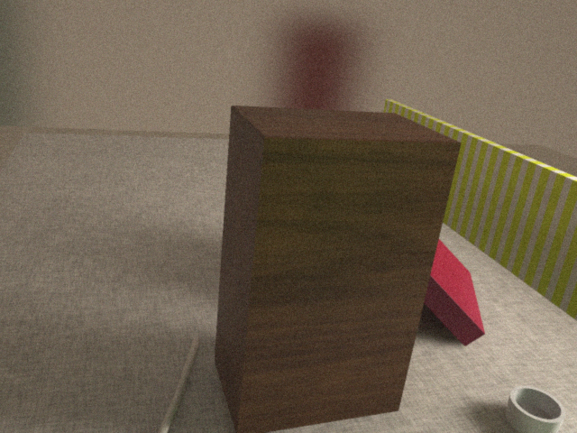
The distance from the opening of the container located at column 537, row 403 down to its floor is 16 mm.
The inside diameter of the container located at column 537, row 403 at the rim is 39 mm.
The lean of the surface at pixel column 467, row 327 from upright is 0 deg.
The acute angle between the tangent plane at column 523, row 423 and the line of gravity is 5 deg.
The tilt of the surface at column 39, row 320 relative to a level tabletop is 0 deg.
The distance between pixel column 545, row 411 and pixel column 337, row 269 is 259 mm.
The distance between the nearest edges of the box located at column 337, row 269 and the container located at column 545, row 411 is 97 mm.
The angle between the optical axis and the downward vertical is 68 deg.
